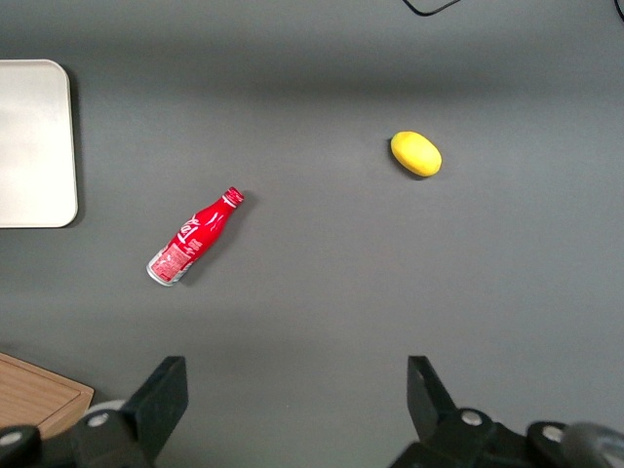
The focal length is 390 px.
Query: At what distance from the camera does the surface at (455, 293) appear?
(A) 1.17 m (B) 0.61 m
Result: B
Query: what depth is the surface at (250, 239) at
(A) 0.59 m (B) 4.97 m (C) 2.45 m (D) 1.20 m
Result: A
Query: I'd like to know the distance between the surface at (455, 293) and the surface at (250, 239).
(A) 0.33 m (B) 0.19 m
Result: A
